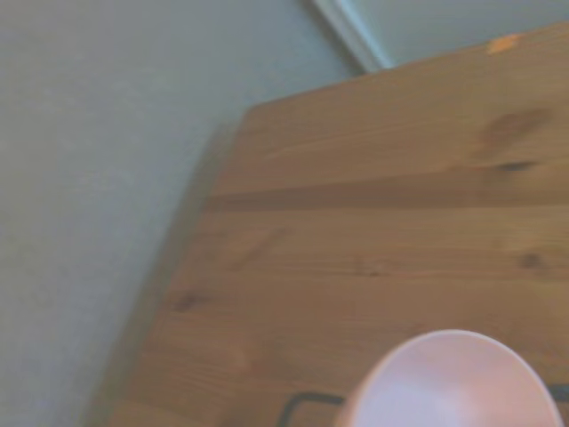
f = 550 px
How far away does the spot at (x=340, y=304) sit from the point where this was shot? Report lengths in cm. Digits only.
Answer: 42.9
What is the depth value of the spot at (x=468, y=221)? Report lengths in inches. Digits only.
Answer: 15.4
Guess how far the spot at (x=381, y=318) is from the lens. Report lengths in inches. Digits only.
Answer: 15.7
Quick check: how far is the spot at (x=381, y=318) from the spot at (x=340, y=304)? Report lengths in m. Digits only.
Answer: 0.041
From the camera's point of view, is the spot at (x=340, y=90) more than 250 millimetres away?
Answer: Yes.
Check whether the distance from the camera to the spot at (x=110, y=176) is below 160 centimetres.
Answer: Yes.
